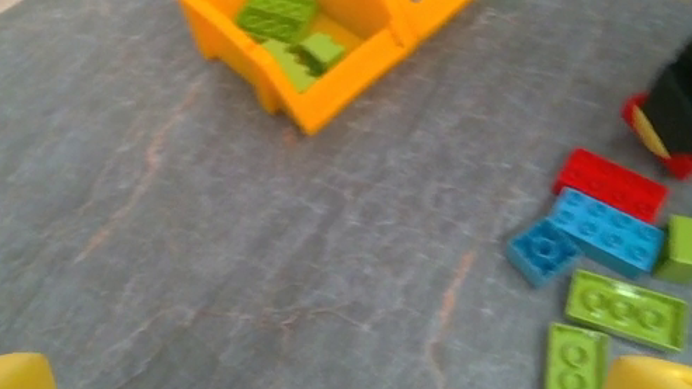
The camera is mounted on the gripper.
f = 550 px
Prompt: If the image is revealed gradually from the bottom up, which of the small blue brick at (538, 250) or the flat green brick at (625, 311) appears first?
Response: The flat green brick.

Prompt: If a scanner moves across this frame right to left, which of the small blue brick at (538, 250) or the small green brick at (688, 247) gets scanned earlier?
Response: The small green brick.

